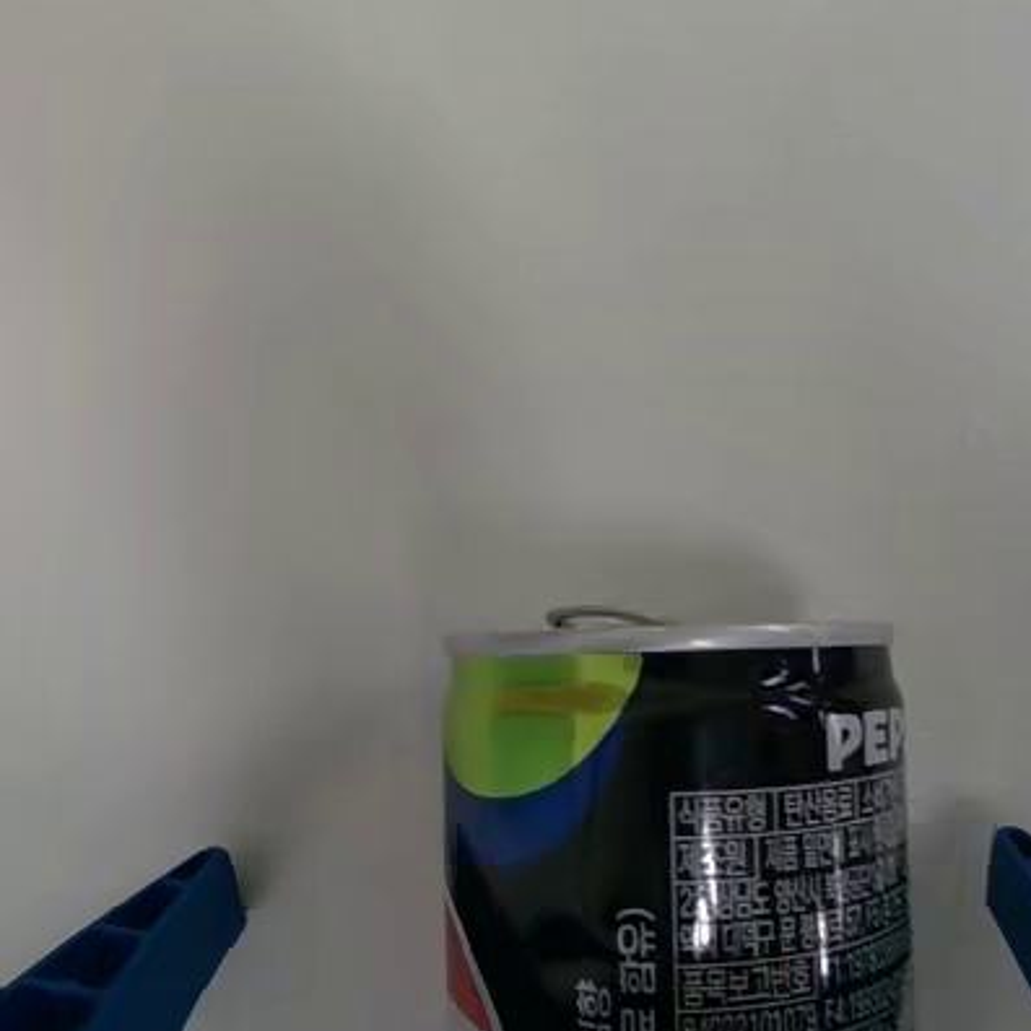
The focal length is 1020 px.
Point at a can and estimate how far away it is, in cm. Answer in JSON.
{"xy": [681, 956], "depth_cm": 9.3}
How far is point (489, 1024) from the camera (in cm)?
10.2
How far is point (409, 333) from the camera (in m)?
0.15
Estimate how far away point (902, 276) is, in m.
0.15
